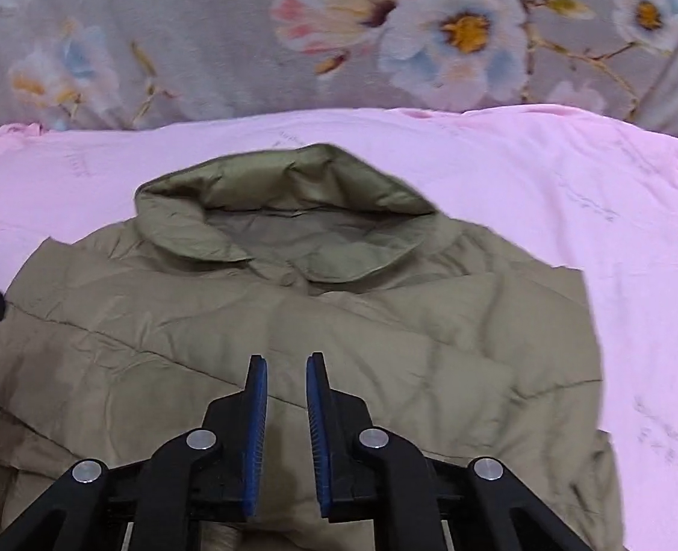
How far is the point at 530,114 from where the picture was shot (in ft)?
1.54

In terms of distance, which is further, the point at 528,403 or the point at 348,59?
the point at 348,59

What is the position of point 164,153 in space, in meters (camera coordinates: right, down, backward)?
(-0.245, -0.176, -0.470)

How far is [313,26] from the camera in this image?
416mm

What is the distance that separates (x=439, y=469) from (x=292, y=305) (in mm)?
157

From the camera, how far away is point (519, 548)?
1.80 inches

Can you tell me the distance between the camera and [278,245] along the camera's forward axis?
31.3 centimetres

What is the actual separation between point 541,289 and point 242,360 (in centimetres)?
22.0

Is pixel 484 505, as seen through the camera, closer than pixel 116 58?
Yes

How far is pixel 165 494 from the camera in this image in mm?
54

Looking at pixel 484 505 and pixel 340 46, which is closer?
pixel 484 505

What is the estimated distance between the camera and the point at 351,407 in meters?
0.09

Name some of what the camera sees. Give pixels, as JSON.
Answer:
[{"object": "pink sheet", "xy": [647, 232]}]

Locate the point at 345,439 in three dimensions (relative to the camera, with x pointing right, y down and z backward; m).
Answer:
(0.002, 0.037, -0.078)

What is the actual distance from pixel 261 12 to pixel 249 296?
15.76 inches

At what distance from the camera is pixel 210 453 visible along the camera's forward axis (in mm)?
68

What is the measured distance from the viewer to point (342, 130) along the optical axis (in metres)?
0.46

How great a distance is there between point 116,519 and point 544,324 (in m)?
0.26
